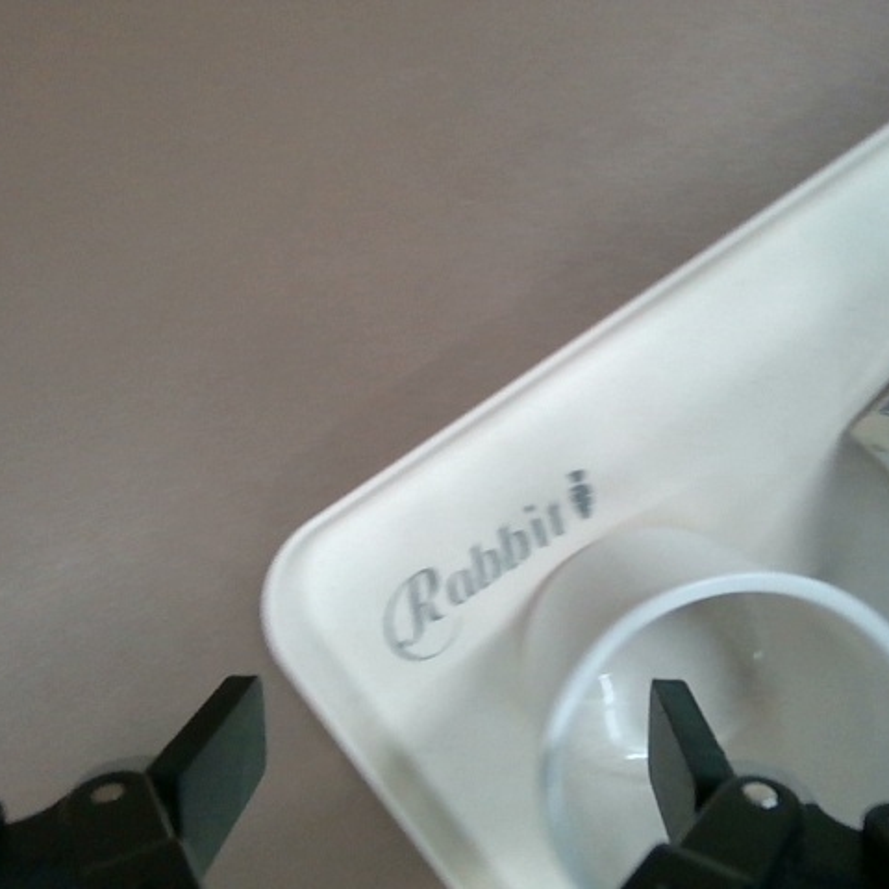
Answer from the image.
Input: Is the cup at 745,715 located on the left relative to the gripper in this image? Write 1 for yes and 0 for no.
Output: 0
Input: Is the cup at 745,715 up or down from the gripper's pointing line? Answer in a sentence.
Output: For pointing at the cup at 745,715, the required vertical shift in gripper coordinates is down.
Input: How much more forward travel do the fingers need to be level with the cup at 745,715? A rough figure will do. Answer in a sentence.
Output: Along where the gripper points, the separation between its tips and the cup at 745,715 is 0.08 meters.
